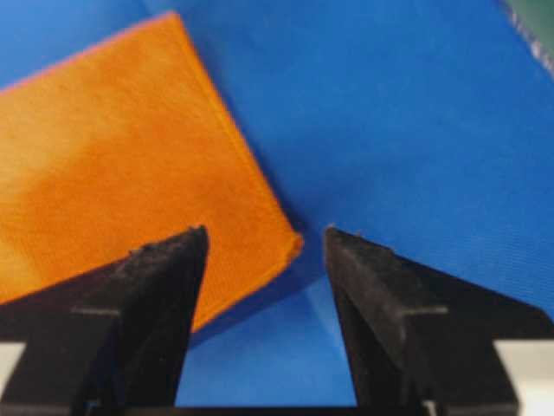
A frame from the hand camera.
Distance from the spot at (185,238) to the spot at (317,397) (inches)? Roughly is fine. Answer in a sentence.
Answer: The actual distance between the spot at (317,397) and the spot at (185,238) is close to 5 in.
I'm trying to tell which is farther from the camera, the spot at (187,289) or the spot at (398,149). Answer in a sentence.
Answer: Comparing how far the spot at (187,289) and the spot at (398,149) are from the camera, the farther is the spot at (398,149).
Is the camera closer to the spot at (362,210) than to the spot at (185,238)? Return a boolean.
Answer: false
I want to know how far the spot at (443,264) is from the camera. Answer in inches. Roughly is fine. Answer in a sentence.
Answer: The range from the camera to the spot at (443,264) is 10 in.
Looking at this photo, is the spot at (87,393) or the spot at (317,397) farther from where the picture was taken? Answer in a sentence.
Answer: Of the spot at (87,393) and the spot at (317,397), the more distant from the viewpoint is the spot at (317,397).
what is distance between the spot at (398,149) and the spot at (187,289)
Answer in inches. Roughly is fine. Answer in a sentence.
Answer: A string stretched from the spot at (398,149) to the spot at (187,289) would measure 7 in.
